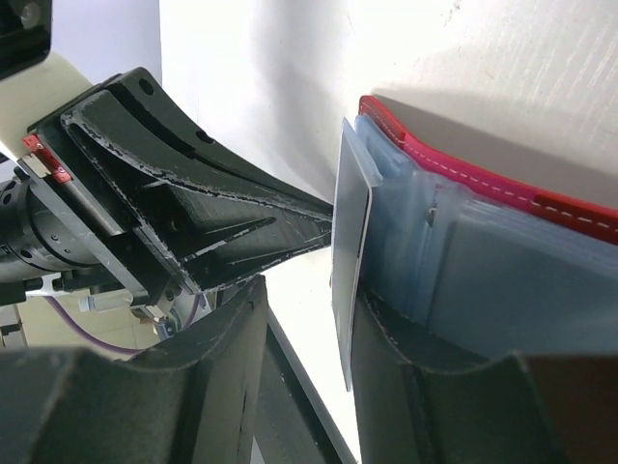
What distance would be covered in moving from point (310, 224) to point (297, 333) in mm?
115

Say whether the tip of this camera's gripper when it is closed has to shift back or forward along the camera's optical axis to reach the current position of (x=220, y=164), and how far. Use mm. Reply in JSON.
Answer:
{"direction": "forward", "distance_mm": 22}

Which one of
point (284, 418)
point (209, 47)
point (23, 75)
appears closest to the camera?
point (23, 75)

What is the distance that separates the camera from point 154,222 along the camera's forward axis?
16.5cm

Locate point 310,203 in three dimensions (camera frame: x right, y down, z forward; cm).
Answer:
(0.0, -1.6, 17.6)

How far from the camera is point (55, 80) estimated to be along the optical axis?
15.3 cm

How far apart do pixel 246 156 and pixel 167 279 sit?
0.143m

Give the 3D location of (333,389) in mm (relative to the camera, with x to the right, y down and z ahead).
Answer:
(15, 93, 231)

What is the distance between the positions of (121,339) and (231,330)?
299.4 centimetres

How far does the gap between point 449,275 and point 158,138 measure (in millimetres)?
131

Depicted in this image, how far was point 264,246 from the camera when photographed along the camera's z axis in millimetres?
187

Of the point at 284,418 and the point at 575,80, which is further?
the point at 284,418

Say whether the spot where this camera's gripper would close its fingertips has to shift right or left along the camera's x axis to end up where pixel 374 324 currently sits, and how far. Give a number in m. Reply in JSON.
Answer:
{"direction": "right", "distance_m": 0.017}

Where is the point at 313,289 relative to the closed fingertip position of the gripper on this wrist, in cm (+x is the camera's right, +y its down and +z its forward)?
(0.3, 1.5, 8.6)

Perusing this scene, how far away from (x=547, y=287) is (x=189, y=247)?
145mm

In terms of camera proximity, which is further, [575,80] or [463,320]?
[463,320]

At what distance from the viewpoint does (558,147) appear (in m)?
0.100

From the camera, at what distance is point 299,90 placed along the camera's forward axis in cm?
21.3

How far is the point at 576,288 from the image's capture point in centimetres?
9.2

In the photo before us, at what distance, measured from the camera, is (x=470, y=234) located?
0.362 feet

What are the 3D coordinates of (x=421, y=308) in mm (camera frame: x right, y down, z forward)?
(37, 24, 125)

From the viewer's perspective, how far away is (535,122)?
10.4 cm

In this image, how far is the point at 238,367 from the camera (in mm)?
85

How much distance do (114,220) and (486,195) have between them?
140 mm

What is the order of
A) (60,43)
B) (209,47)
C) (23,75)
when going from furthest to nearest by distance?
(60,43) > (209,47) > (23,75)

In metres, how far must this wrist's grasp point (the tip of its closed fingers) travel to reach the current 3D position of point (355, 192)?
0.045

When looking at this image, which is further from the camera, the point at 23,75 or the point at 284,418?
the point at 284,418
